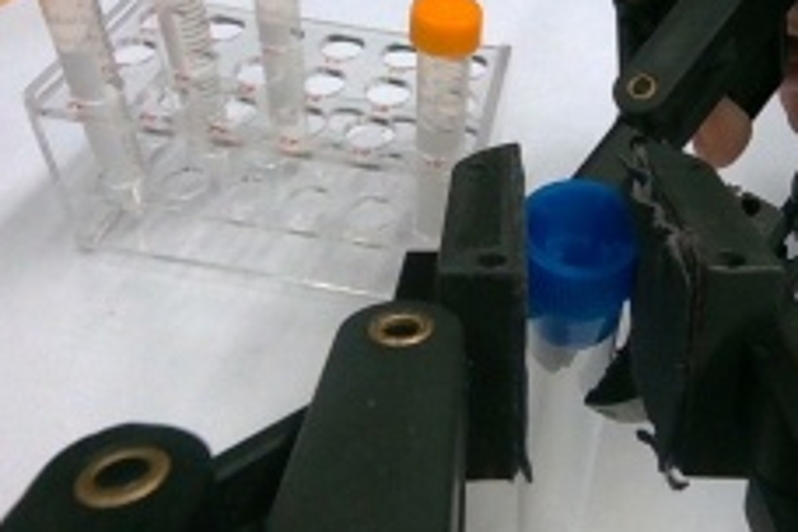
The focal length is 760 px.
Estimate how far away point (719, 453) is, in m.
0.079
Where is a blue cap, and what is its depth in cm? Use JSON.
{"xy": [579, 222], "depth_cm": 9.1}
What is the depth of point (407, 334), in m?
0.069
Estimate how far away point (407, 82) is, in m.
0.282
